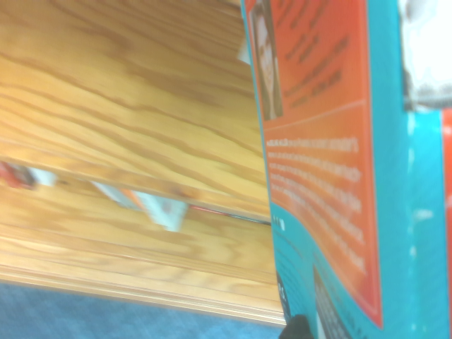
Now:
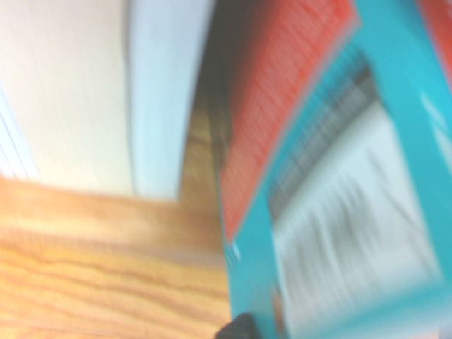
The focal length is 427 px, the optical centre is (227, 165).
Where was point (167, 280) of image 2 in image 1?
[118, 117]
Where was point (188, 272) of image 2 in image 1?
[138, 114]
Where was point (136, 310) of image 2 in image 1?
[88, 137]
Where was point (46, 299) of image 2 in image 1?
[3, 115]
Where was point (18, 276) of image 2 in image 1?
out of view
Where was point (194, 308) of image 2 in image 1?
[142, 144]
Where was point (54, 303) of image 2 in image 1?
[10, 119]
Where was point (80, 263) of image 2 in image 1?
[36, 90]
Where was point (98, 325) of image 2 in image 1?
[51, 144]
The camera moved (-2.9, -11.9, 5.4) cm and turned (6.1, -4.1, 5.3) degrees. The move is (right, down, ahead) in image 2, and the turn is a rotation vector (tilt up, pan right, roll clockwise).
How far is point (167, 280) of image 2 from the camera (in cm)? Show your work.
Same point in image 1: (118, 117)
Lens distortion: small
Corrected for the turn = (118, 117) rotated by (-6.1, 4.1, -5.3) degrees = (149, 172)
Disparity in y = 172 - 280 = -108 px
Pixels from centre = 172 - 165 = 7 px
Depth = (focal length · move down - pixels from centre · move ahead) / disparity = (427 · (-11.9) - 7 · 5.4) / (-108) = (-5081.3 - 37.8) / (-108) = -5119.1 / (-108) = 47.4 cm
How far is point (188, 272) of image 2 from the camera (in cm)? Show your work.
Same point in image 1: (138, 114)
Lens distortion: small
Corrected for the turn = (138, 114) rotated by (-6.1, 4.1, -5.3) degrees = (168, 167)
Disparity in y = 167 - 272 = -105 px
Pixels from centre = 167 - 165 = 2 px
Depth = (focal length · move down - pixels from centre · move ahead) / disparity = (427 · (-11.9) - 2 · 5.4) / (-105) = (-5081.3 - 10.8) / (-105) = -5092.1 / (-105) = 48.5 cm
